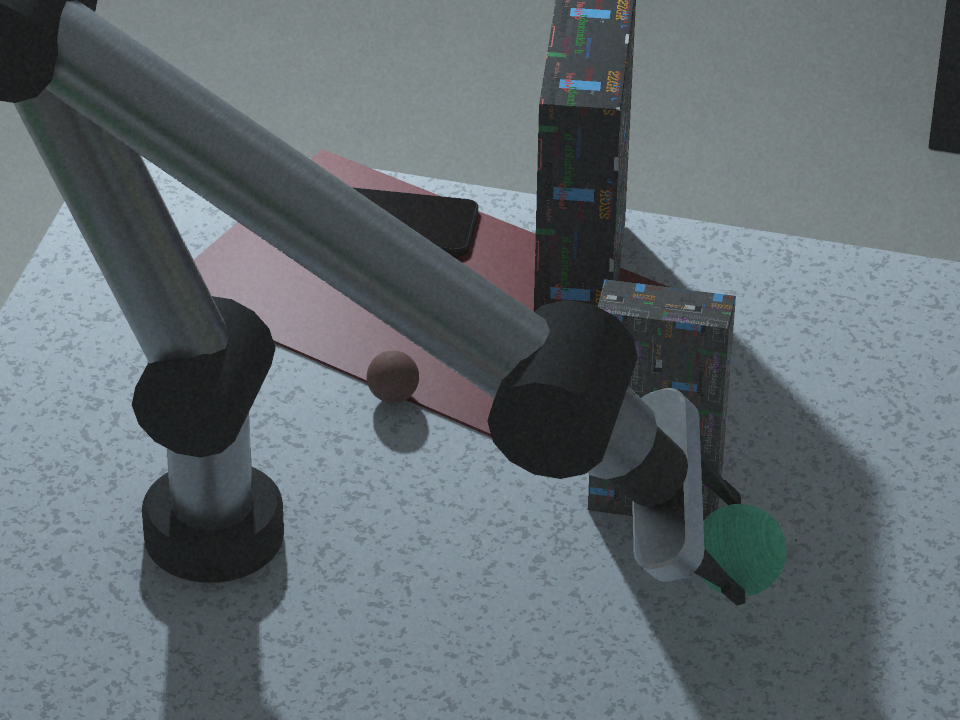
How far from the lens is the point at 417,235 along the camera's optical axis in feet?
6.512

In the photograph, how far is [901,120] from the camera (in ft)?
12.883

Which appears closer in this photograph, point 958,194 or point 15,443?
point 15,443

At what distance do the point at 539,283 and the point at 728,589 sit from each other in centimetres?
37.4

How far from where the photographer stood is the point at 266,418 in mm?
2384

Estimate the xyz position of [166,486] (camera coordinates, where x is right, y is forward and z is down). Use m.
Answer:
(-0.225, 2.273, 0.091)

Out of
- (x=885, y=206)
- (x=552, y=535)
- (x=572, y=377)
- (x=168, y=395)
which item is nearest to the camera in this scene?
(x=572, y=377)

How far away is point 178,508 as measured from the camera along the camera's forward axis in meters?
2.238

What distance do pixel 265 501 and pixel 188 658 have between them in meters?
0.137

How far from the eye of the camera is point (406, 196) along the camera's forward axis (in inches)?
101.58

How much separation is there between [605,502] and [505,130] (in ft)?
5.413

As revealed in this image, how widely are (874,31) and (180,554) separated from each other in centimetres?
206.0

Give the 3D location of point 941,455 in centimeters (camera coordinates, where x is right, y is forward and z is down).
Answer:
(34.4, 235.9, 7.1)

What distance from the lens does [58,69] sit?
1996mm

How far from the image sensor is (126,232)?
82.08 inches

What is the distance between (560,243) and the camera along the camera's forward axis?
2376mm

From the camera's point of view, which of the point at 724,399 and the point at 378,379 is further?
the point at 378,379
